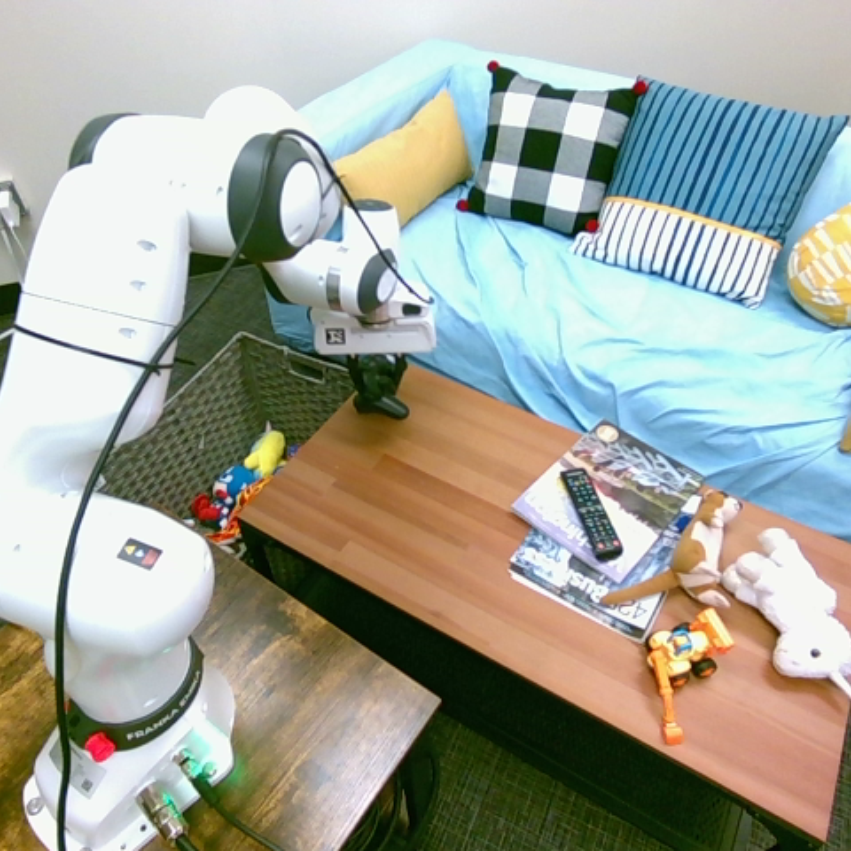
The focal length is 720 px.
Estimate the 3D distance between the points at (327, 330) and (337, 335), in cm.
2.0
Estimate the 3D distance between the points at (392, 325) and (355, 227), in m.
0.20
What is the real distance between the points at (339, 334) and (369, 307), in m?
0.18
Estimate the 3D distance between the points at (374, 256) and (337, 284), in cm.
6.5
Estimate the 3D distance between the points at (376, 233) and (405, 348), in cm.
23.2
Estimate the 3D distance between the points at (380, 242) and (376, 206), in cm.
5.7
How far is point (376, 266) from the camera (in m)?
0.99
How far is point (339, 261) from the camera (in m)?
0.99
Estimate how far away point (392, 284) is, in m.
1.03
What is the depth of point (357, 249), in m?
1.00
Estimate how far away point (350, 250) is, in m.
1.00
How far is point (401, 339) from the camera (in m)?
1.18
